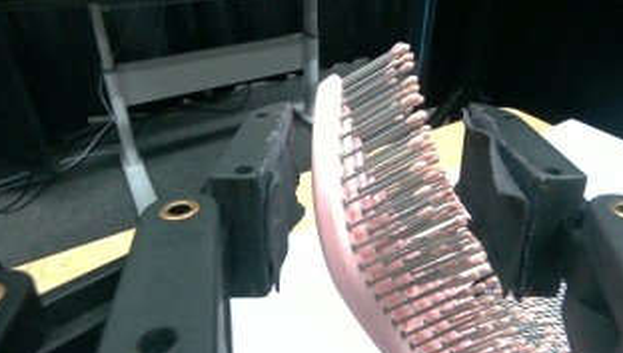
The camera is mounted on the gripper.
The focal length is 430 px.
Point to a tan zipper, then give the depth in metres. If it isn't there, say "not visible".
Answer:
not visible
Is the gap between the camera and the brush near (398,216) smaller than 0.21 m? Yes or no? If it isn't there, say "not visible".
Answer:
yes
Report the depth difference of the spot at (158,120) with respect to the spot at (130,182). Measure in metres. No need to be exact.
Answer:
approx. 0.4 m
